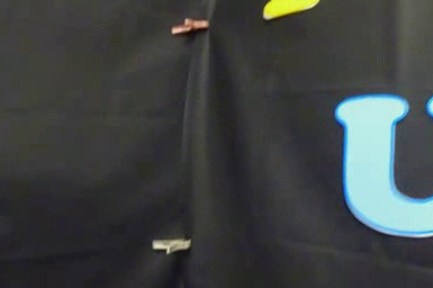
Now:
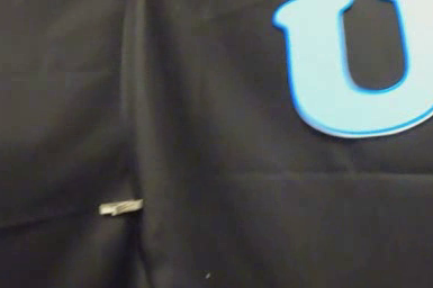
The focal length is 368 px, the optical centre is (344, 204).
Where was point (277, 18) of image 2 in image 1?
[338, 113]
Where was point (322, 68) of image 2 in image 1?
[372, 170]
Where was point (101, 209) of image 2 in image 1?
[154, 245]
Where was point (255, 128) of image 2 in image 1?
[307, 206]
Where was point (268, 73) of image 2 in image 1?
[323, 160]
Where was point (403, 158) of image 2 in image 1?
[425, 255]
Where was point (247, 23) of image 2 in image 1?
[309, 106]
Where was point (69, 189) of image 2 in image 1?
[127, 226]
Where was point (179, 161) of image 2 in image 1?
[232, 215]
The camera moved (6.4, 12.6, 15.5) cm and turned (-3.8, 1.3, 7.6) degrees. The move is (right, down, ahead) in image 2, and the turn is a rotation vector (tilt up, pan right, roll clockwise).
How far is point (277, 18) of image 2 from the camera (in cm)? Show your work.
In image 1: (338, 113)
Lens distortion: too large to triangulate
Estimated depth: about 60.5 cm
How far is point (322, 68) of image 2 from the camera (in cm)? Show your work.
In image 1: (372, 170)
Lens distortion: too large to triangulate
Estimated depth: about 58.6 cm
